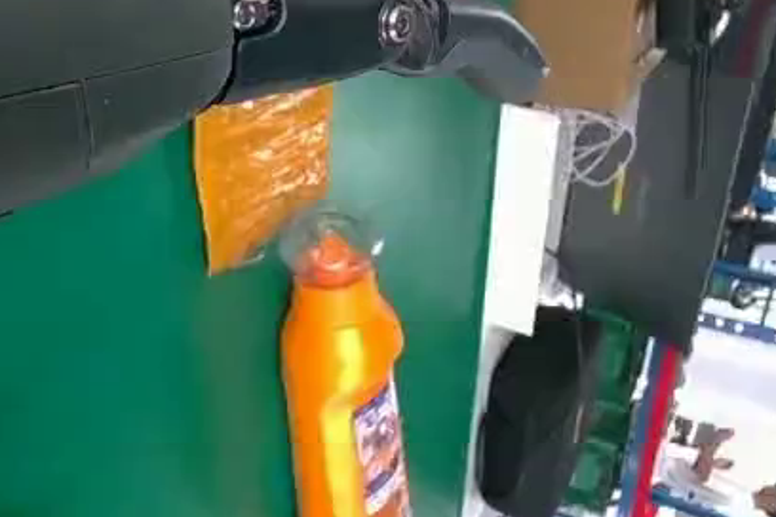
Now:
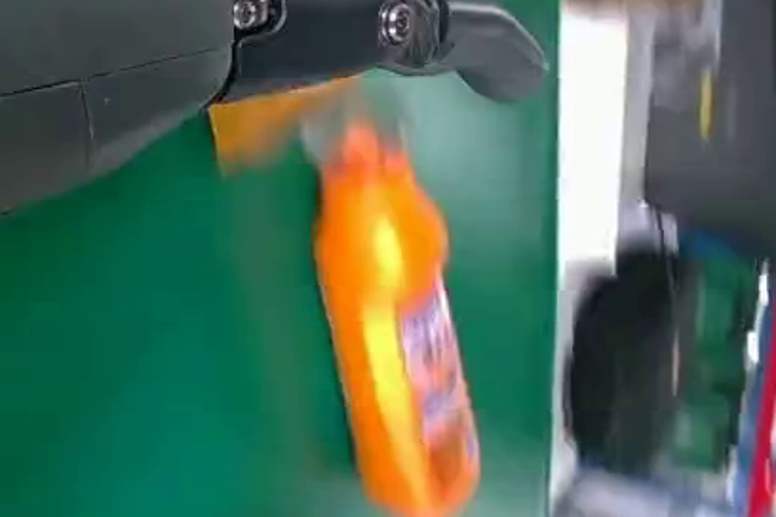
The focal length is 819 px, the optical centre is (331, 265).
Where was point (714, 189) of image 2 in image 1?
[621, 264]
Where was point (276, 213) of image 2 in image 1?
[249, 309]
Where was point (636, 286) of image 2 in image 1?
[547, 347]
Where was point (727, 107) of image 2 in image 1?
[638, 193]
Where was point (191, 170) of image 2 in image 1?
[182, 276]
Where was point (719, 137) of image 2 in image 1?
[630, 218]
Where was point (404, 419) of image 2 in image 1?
[349, 498]
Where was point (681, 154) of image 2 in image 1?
[594, 230]
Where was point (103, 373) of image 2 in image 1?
[92, 466]
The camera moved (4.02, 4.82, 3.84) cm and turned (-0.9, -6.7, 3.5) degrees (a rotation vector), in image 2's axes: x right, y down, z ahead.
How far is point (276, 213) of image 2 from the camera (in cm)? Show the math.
Match in image 1: (249, 309)
Lens distortion: small
Corrected for the turn = (249, 309) rotated by (0.9, 6.7, -3.5) degrees = (347, 298)
Shift in y = 298 - 213 = 85 px
Pixels from centre = 298 - 265 = 33 px
Depth = (focal length · move down - pixels from centre · move ahead) / shift = (819 · 4.82 - 33 · 3.84) / 85 = (3947.58 - 126.72) / 85 = 3820.86 / 85 = 45.0 cm
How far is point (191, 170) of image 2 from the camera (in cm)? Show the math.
Match in image 1: (182, 276)
Lens distortion: small
Corrected for the turn = (182, 276) rotated by (0.9, 6.7, -3.5) degrees = (280, 269)
Shift in y = 269 - 170 = 99 px
Pixels from centre = 269 - 265 = 4 px
Depth = (focal length · move down - pixels from centre · move ahead) / shift = (819 · 4.82 - 4 · 3.84) / 99 = (3947.58 - 15.36) / 99 = 3932.22 / 99 = 39.7 cm
